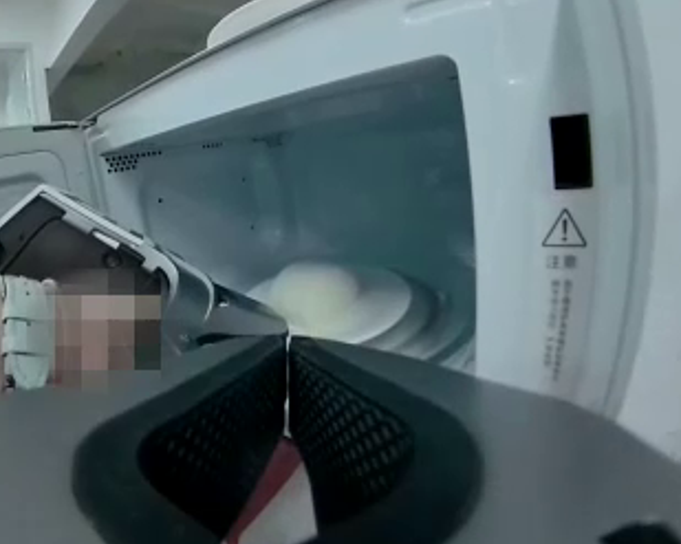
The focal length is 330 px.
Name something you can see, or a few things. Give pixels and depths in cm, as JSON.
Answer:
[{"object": "warning triangle", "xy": [565, 230], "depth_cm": 9.7}]

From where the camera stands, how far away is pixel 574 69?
76 mm

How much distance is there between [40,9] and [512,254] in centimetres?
381.0

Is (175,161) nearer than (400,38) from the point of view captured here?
No

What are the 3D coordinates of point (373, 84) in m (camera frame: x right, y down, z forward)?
(0.015, -0.071, 0.114)

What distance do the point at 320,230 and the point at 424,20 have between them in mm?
380

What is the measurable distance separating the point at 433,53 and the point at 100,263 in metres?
0.171

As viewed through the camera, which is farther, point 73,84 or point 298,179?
point 73,84

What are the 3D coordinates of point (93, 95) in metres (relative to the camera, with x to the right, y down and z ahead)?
(-3.615, -2.410, 3.544)

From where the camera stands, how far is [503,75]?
0.282 feet

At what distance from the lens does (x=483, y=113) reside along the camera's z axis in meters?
0.094

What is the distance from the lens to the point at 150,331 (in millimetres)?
130

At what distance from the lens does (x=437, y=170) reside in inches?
13.87

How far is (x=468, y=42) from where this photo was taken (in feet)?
0.282

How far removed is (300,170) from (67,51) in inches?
118.43

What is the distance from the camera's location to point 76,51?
5.885ft

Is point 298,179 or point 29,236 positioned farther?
point 298,179

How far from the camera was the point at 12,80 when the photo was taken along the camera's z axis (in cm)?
188.4
